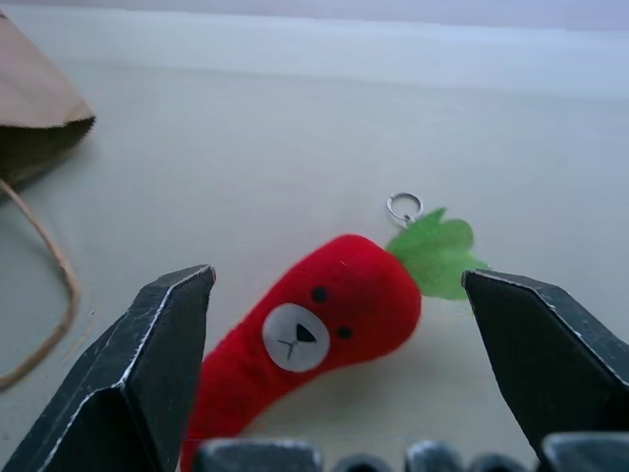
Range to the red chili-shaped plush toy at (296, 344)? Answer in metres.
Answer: 0.137 metres.
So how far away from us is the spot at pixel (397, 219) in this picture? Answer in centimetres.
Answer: 19.0 centimetres.
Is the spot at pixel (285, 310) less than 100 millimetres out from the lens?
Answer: No.
